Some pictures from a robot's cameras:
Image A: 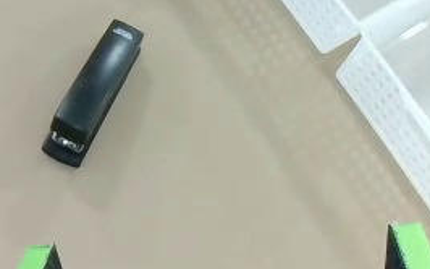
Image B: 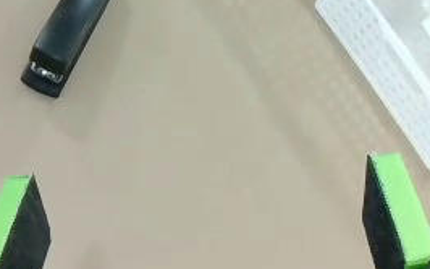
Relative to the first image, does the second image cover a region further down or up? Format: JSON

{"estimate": "down"}

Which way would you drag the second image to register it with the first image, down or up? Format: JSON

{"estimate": "down"}

